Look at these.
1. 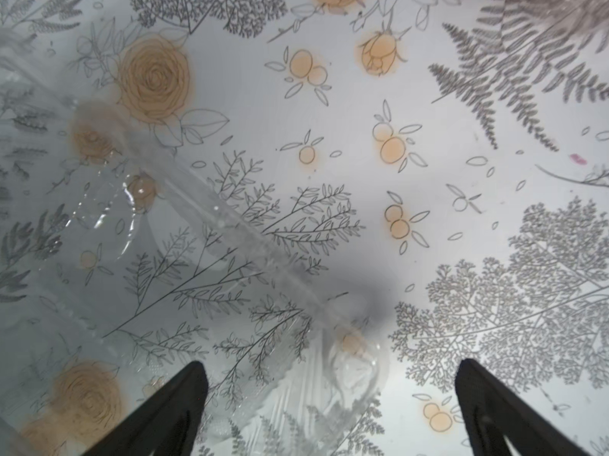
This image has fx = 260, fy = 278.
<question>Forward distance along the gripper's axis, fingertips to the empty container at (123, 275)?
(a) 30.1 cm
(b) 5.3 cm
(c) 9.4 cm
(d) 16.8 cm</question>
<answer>b</answer>
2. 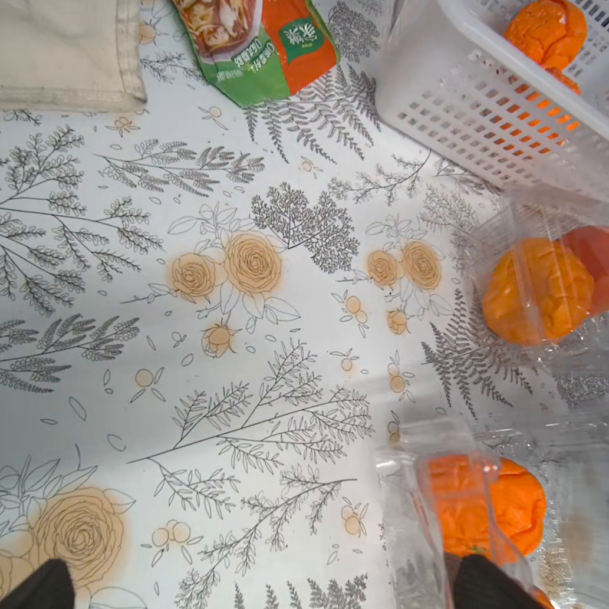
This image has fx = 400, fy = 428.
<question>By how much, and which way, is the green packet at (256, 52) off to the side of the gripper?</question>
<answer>0.2 cm left</answer>
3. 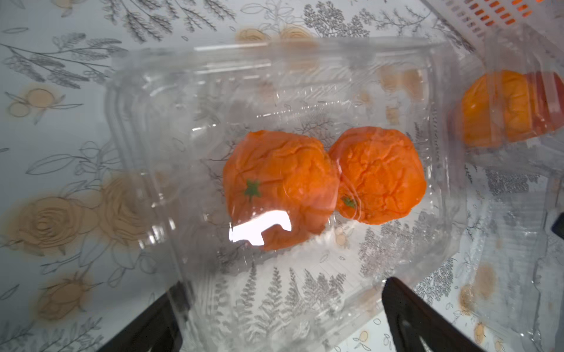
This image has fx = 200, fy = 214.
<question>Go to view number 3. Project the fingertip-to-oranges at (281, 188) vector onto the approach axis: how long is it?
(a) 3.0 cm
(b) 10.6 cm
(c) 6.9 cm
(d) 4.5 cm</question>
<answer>a</answer>
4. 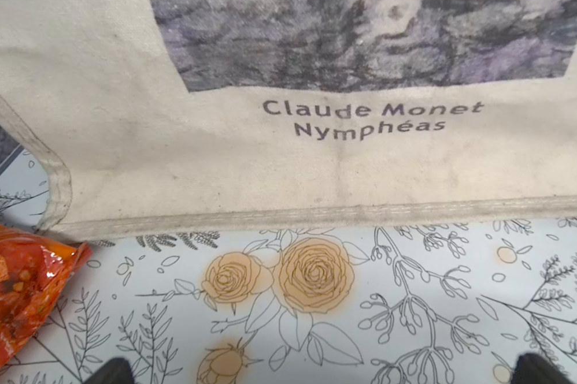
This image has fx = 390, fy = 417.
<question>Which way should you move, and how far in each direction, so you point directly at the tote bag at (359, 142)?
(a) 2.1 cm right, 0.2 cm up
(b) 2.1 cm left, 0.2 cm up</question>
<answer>a</answer>
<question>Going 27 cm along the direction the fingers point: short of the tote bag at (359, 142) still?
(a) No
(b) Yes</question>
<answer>a</answer>
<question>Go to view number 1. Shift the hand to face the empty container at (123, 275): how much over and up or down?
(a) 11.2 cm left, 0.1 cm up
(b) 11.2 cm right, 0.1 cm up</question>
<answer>a</answer>
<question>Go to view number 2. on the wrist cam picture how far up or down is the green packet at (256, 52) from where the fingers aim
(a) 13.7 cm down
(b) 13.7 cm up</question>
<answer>b</answer>
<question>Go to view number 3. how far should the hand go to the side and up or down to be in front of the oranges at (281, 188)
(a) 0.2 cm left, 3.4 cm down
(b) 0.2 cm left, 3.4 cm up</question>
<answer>b</answer>
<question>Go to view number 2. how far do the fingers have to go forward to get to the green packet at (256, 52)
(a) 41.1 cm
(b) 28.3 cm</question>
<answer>b</answer>
